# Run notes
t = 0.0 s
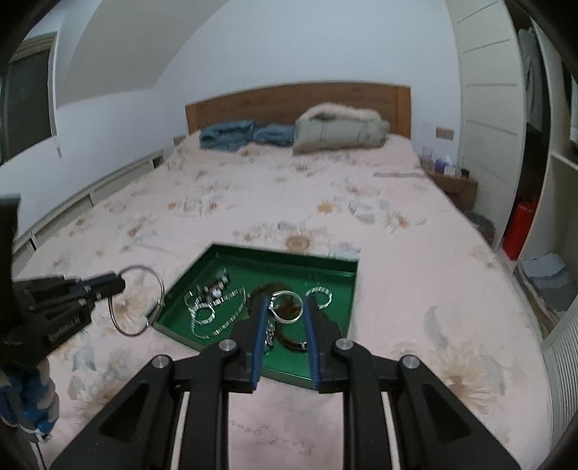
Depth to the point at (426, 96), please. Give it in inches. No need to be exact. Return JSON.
{"answer_in": 44}
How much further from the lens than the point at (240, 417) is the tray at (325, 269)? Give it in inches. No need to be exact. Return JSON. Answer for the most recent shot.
{"answer_in": 8}
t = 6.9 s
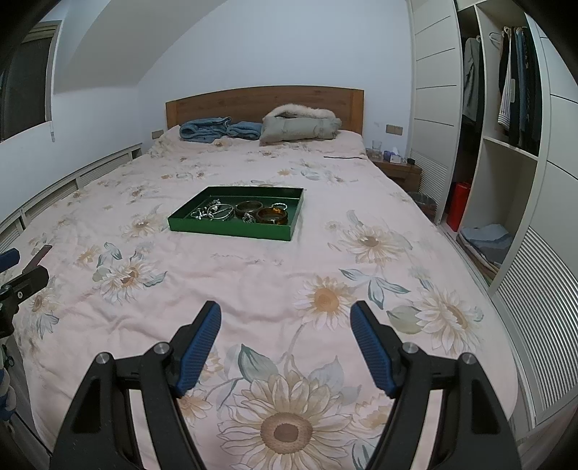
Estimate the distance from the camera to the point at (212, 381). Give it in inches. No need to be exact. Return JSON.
{"answer_in": 8}
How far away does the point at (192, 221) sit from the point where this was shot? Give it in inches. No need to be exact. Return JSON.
{"answer_in": 18}
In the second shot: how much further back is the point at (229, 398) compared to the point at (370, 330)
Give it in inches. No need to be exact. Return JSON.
{"answer_in": 4}
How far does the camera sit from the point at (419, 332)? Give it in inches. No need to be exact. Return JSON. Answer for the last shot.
{"answer_in": 9}
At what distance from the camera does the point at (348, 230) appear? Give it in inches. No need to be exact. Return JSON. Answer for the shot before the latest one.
{"answer_in": 20}
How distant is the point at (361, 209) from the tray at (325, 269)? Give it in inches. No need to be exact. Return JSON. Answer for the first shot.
{"answer_in": 11}
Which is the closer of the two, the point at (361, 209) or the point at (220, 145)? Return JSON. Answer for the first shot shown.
{"answer": "point at (361, 209)"}
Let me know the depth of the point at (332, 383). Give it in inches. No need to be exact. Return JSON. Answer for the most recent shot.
{"answer_in": 8}
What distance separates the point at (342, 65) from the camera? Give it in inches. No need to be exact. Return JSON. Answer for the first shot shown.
{"answer_in": 46}
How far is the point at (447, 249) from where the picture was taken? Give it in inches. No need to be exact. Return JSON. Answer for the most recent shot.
{"answer_in": 16}
